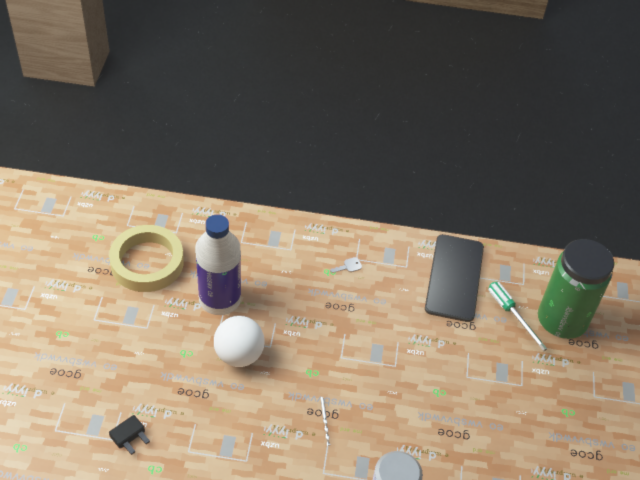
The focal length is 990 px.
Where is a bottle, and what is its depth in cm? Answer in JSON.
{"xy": [218, 267], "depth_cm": 128.4}
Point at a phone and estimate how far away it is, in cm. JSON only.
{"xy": [454, 278], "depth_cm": 142.1}
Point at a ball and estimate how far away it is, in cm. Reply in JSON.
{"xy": [239, 341], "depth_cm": 127.1}
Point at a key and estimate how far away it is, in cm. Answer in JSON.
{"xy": [348, 266], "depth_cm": 143.1}
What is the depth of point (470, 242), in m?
1.47
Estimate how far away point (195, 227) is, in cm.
146.4
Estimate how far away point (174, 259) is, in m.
1.40
